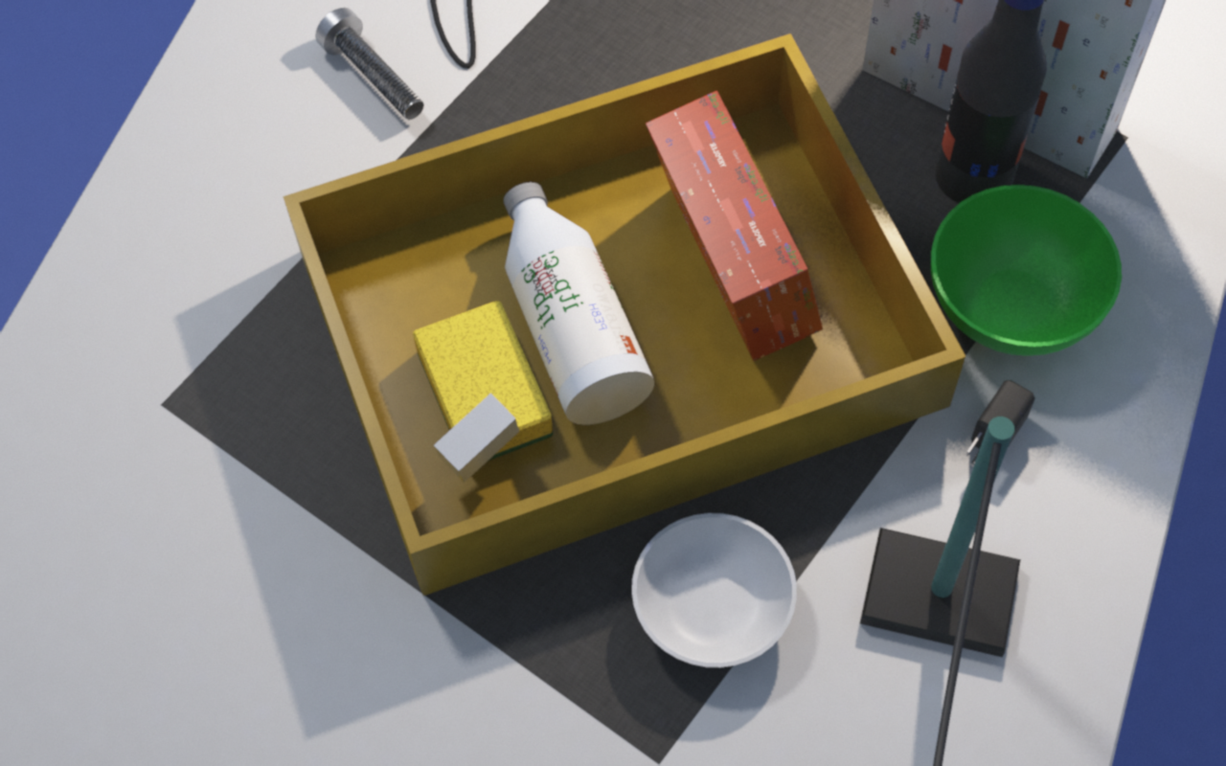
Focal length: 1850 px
From this vantage point, how far off is the block @ (477, 438)? Answer in a sentence.
The distance from the camera to the block @ (477, 438) is 1.3 m.
How far off is point (326, 318) from whoever took this picture? Answer in a sentence.
Point (326, 318) lies at roughly 1.3 m from the camera.
Determine whether the bowl @ (1025, 269) is located at a distance greater than 1.8 m from the camera. (yes/no)
No
Q: distance between the bottle @ (573, 312) and point (329, 269)? Answer in a sentence.
The segment joining the bottle @ (573, 312) and point (329, 269) has a length of 0.2 m.
